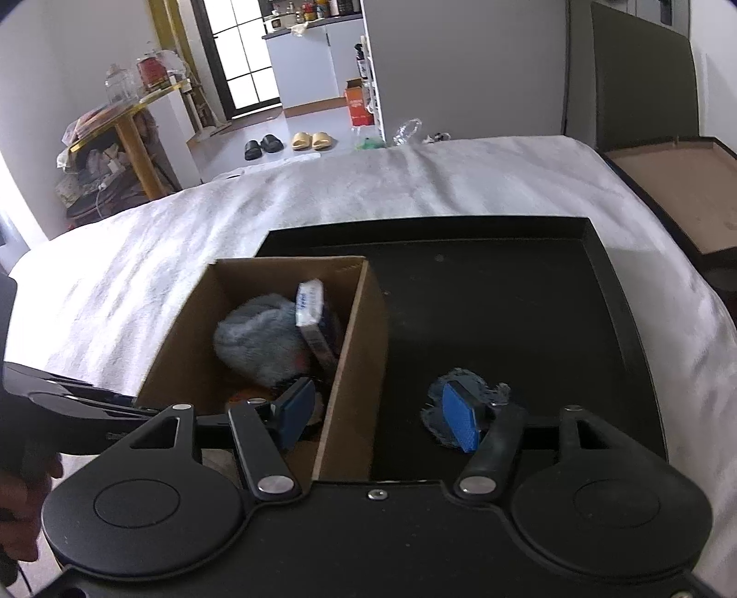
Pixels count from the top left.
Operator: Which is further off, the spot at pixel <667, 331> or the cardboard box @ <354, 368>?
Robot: The spot at pixel <667, 331>
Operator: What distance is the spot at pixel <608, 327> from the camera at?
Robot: 0.29 meters
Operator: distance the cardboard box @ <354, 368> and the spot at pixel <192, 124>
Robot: 3.22 meters
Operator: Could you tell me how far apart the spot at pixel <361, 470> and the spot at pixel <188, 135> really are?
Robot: 3.13 meters
